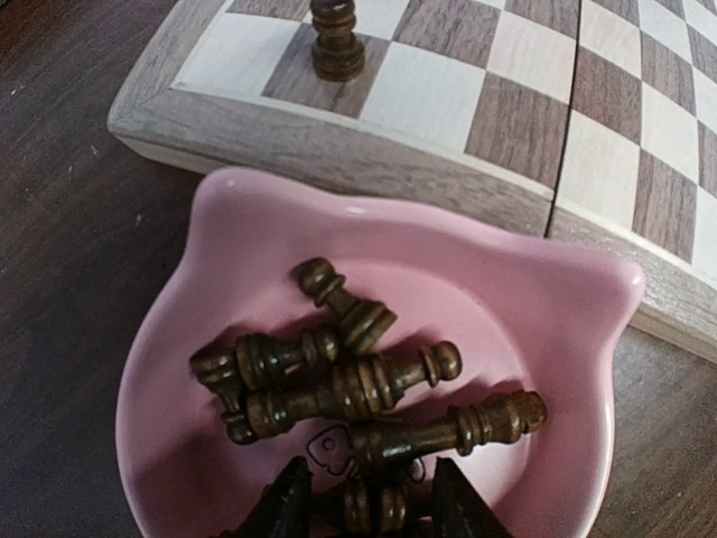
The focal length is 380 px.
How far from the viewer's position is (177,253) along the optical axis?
0.118 m

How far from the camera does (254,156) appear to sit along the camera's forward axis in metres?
0.096

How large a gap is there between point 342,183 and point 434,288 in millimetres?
39

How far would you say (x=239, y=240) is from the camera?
0.074 meters

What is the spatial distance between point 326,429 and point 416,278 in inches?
1.99

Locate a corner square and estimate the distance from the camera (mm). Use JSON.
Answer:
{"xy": [233, 56], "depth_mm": 99}

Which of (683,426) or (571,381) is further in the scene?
(683,426)

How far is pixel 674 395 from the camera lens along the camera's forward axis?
0.114 metres

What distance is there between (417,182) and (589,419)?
76 mm

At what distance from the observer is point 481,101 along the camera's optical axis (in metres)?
0.097

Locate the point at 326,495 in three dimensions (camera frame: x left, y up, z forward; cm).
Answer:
(1.3, -6.5, 10.1)

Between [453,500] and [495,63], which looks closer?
[453,500]

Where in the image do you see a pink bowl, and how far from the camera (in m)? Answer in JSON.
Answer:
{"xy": [258, 202], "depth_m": 0.063}

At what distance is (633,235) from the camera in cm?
9.4

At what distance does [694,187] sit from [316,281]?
0.433ft

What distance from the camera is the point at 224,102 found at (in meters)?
0.097

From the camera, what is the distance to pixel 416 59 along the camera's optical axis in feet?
0.322

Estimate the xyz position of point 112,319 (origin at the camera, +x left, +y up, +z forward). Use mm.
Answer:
(95, -15, 117)

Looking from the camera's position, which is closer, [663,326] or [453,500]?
[453,500]
